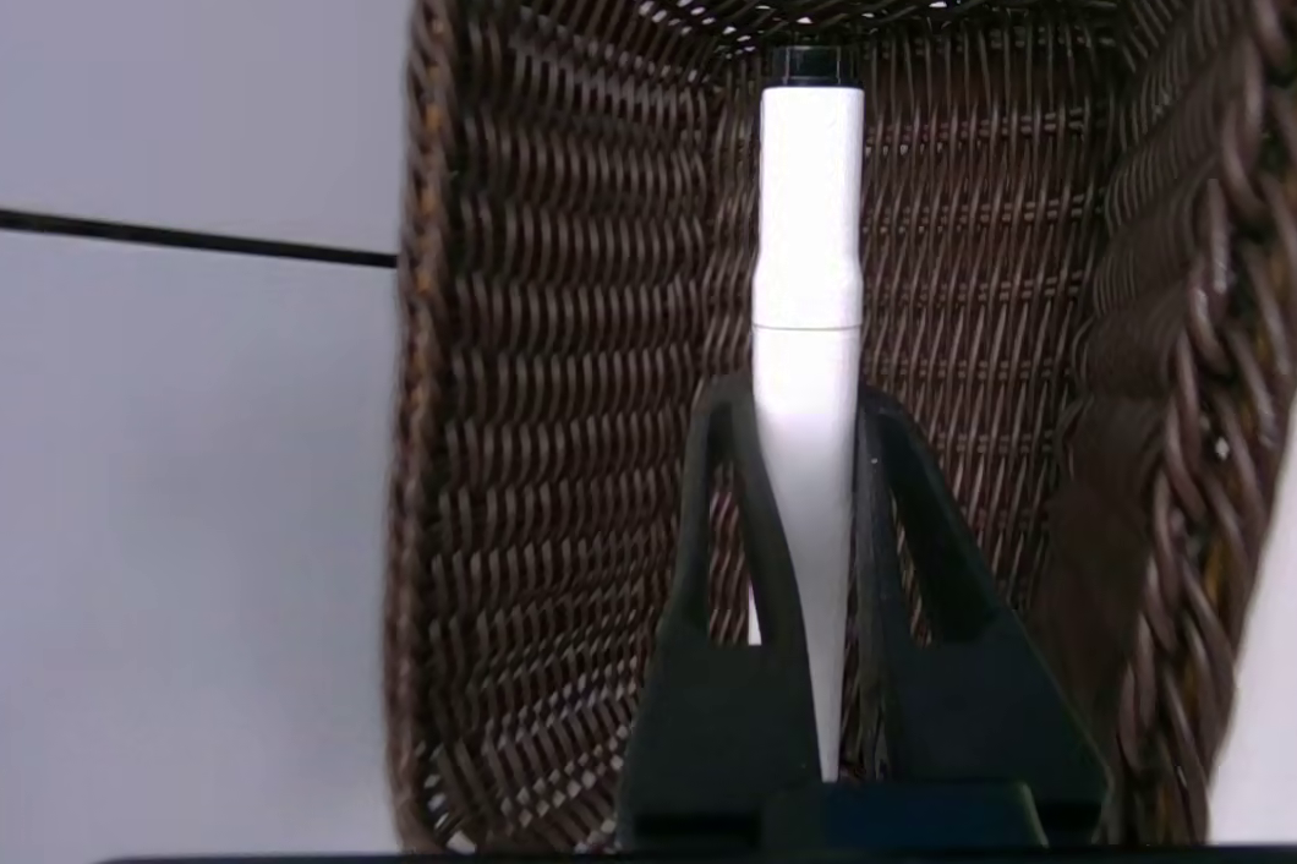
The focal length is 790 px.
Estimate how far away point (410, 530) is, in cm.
21.4
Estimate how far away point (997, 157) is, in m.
0.216
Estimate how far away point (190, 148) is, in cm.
17.2
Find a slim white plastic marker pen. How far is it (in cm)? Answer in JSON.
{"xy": [811, 103], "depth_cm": 10.7}
